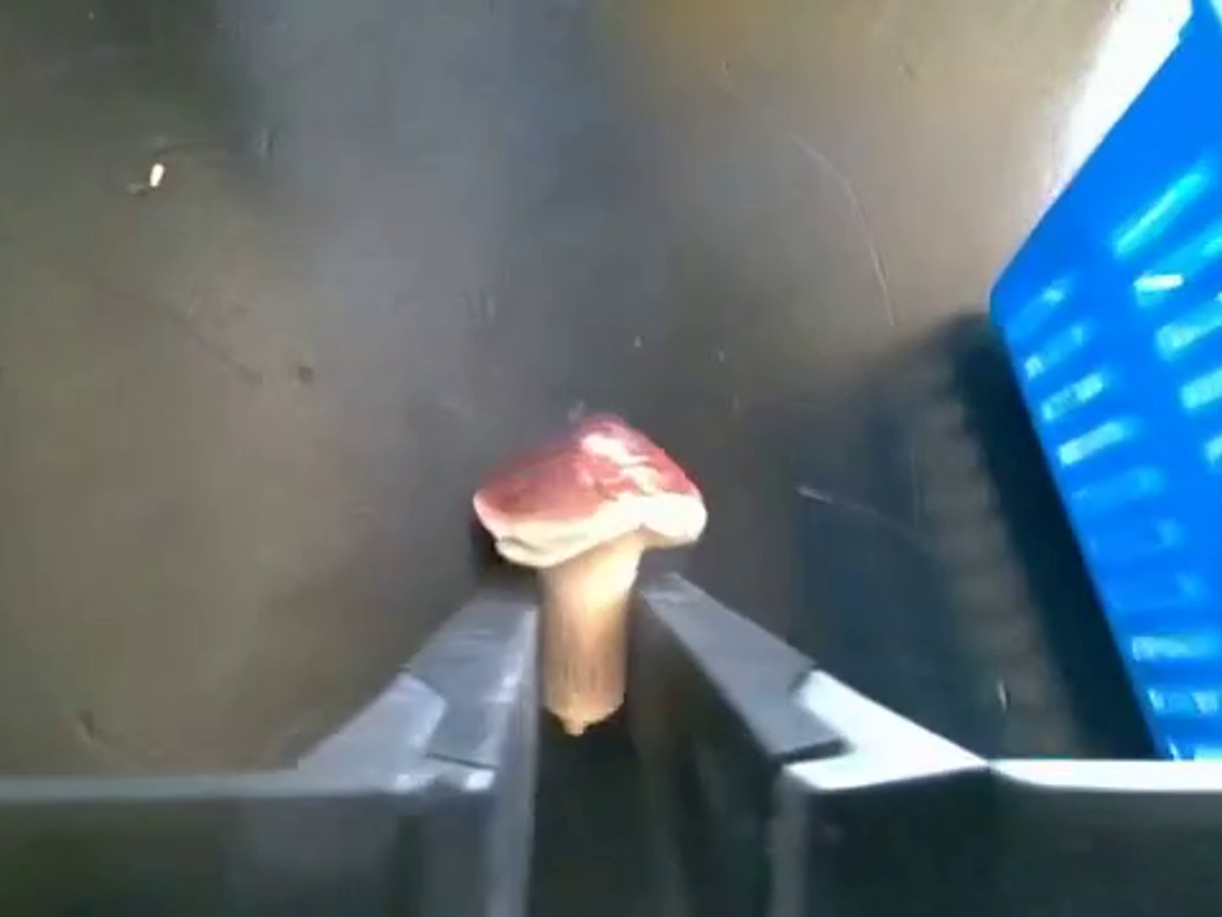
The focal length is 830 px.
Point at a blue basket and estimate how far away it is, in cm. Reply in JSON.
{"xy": [1154, 294], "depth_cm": 9.3}
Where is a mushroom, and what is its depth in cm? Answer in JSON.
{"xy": [594, 500], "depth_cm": 9.9}
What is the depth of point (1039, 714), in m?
0.117
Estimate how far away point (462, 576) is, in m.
0.111
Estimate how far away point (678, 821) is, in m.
0.083
